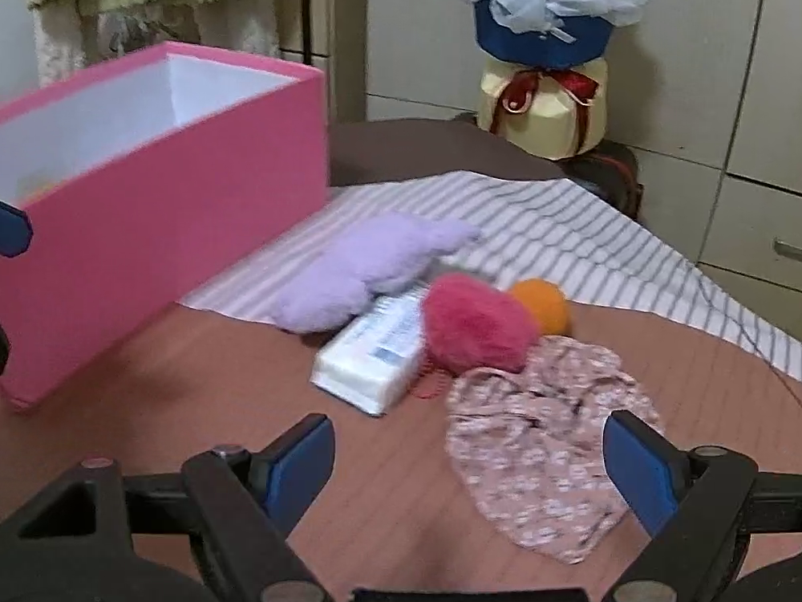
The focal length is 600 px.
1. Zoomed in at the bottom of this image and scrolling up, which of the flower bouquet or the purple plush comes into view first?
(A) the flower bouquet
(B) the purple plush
B
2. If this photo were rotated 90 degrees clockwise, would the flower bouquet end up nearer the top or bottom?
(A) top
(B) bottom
B
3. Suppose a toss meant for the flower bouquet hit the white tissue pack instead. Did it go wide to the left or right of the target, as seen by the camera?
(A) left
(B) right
A
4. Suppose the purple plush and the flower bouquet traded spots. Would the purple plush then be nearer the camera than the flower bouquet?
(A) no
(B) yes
A
